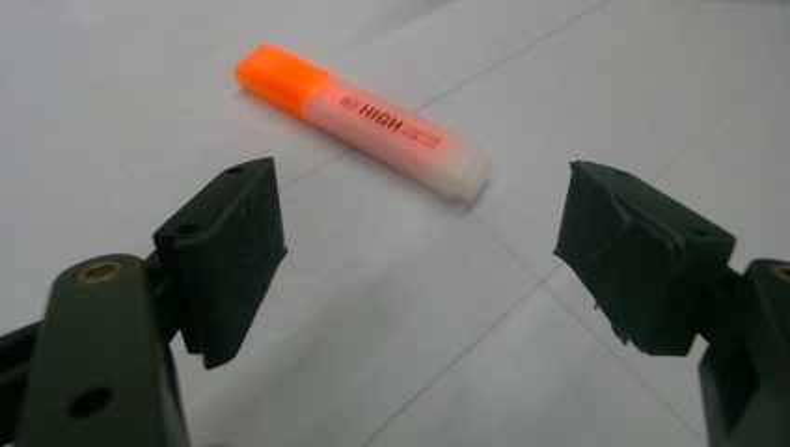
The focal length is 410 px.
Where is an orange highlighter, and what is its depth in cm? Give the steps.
Pixel: (362, 120)
Endpoints: (245, 57), (486, 183)
Apparent size = sqrt((486 - 245)^2 + (183 - 57)^2) = 272 px
Physical size ≈ 12.1 cm
Distance = focal length * physical size / apparent size = 410 * 12.1 / 272 = 18.2 cm
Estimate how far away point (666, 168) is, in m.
0.18
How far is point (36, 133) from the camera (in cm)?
16.9
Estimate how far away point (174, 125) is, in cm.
17.6
